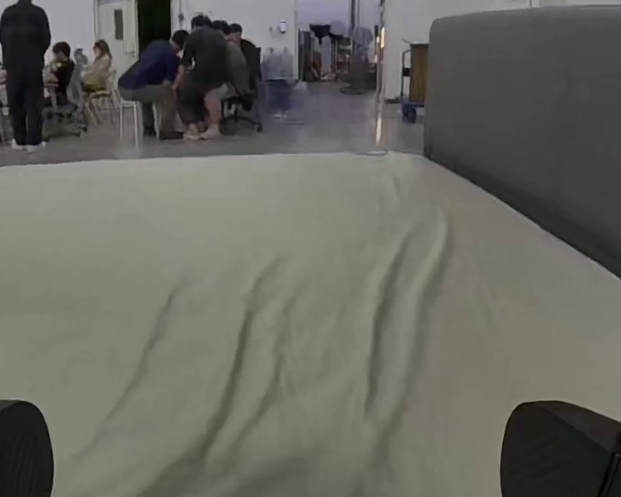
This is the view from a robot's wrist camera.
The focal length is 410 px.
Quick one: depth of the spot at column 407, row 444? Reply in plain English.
It's about 0.371 metres away.
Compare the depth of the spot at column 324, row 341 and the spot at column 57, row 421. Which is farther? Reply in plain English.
The spot at column 324, row 341, I'd say.
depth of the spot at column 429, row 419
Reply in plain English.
The depth is 0.401 metres.
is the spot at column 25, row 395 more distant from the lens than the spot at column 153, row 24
Nope.
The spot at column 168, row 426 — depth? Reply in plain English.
0.374 metres, roughly.
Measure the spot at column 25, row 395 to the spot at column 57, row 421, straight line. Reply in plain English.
~0.063 metres
